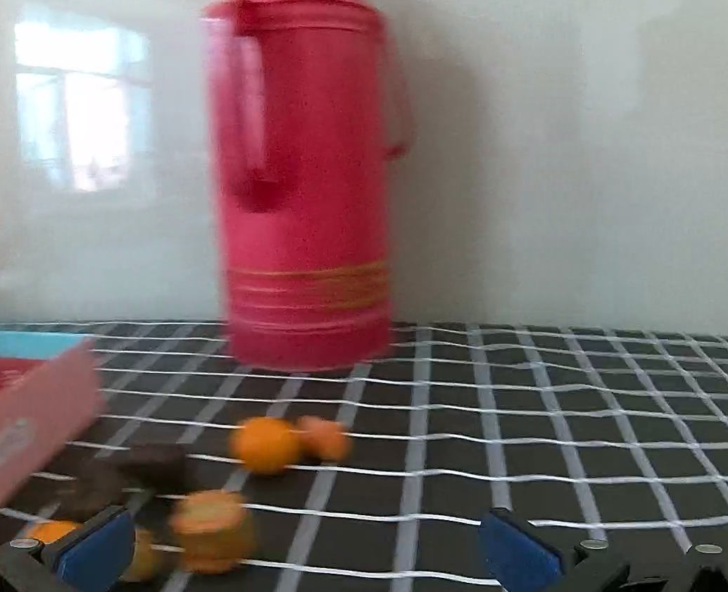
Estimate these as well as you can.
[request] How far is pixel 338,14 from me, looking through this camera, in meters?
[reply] 0.347
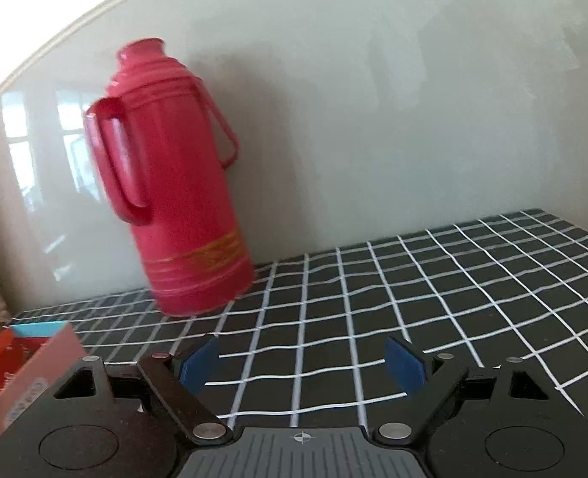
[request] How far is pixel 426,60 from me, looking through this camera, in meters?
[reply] 0.401
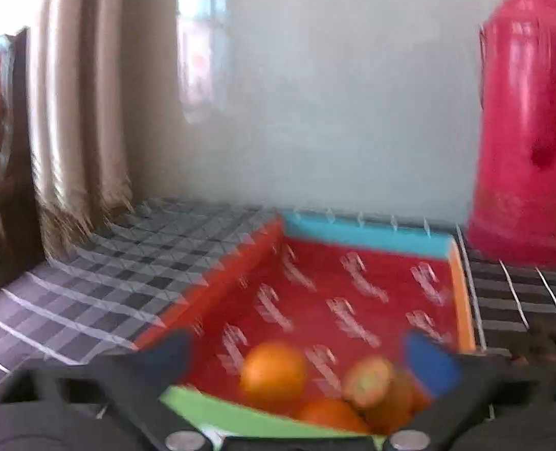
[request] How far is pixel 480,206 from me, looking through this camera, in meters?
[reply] 0.418
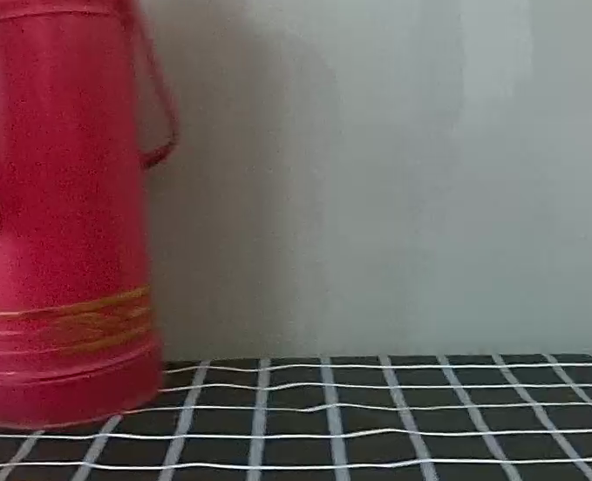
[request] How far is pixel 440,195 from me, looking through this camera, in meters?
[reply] 0.517
